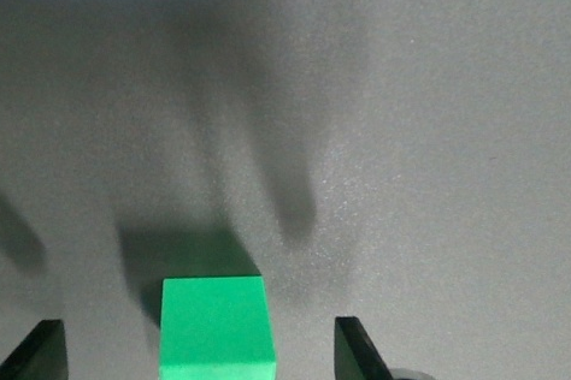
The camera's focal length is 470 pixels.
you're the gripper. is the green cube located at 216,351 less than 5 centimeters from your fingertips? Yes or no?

Yes

